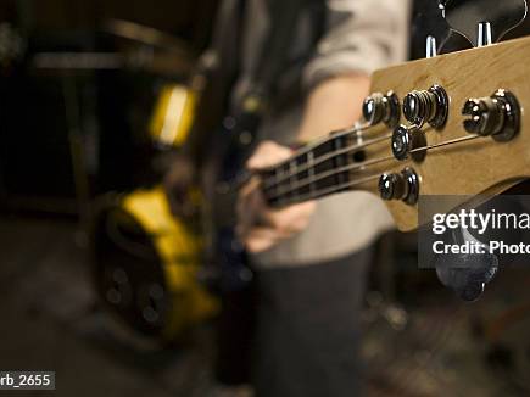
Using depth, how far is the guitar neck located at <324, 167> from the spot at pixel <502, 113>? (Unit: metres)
0.189 metres.
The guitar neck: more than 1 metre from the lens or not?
No.
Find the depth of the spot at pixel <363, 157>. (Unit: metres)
0.464 metres.
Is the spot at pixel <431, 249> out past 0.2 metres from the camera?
Yes.
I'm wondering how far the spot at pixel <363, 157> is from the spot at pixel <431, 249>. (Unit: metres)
0.093 metres.
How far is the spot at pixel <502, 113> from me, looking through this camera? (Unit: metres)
0.349 metres.
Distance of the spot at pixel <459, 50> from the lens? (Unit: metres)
0.376 metres.
